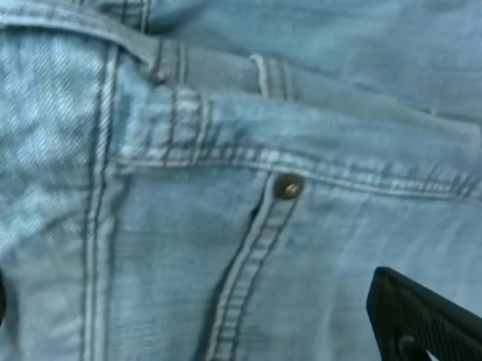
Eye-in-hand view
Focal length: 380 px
> In the left-right direction, how far is the rivet seen at (289, 185) from the fingers?
45 mm to the right
> Distance the end effector must still advance to come level with the rivet seen at (289, 185)?
74 mm
